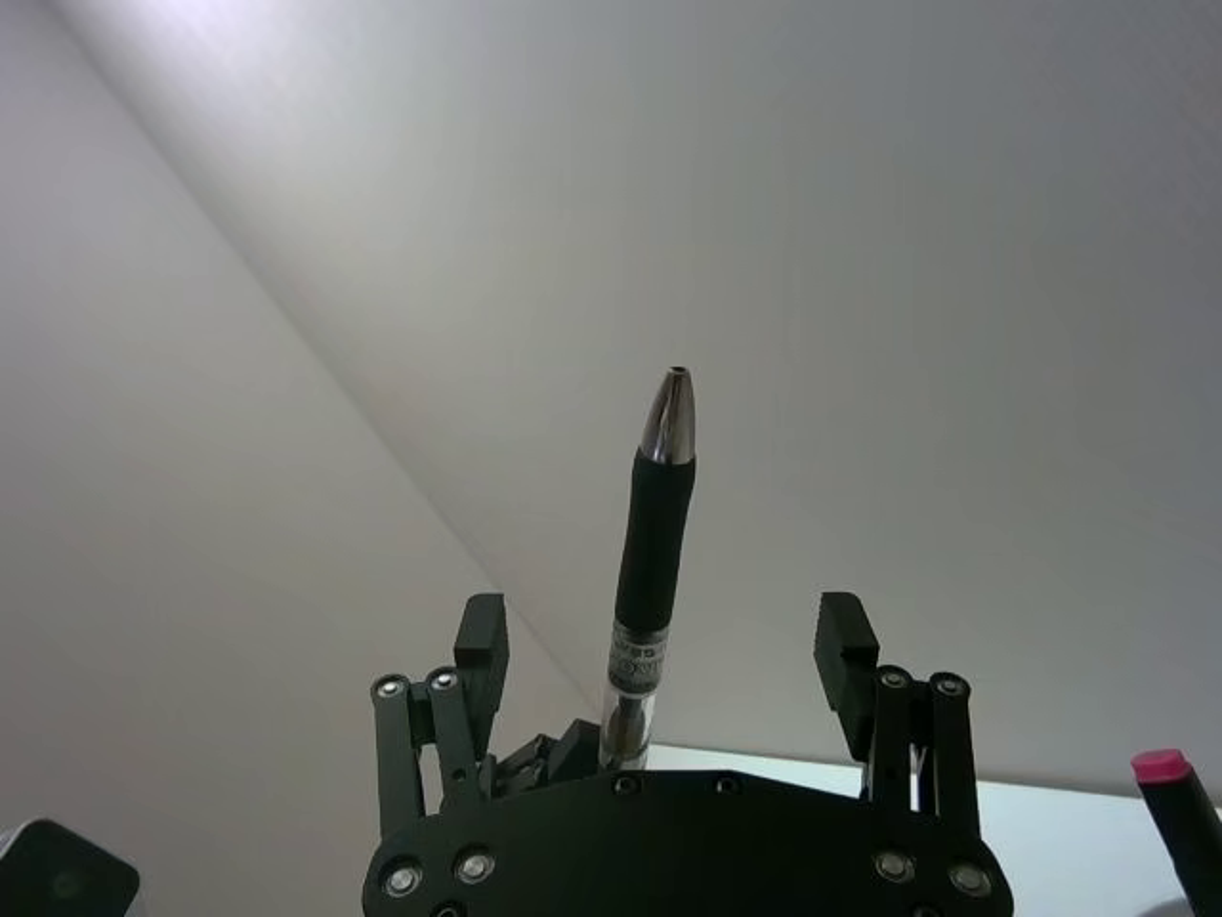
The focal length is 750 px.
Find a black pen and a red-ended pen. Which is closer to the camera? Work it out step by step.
Black pen: at (663, 467), depth ≈ 14.2 cm
Red-ended pen: at (1169, 784), depth ≈ 20.5 cm
Comparison: 14.2 < 20.5
Answer: black pen
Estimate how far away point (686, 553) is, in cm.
58.9
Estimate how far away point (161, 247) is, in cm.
87.0
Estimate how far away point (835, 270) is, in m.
0.345
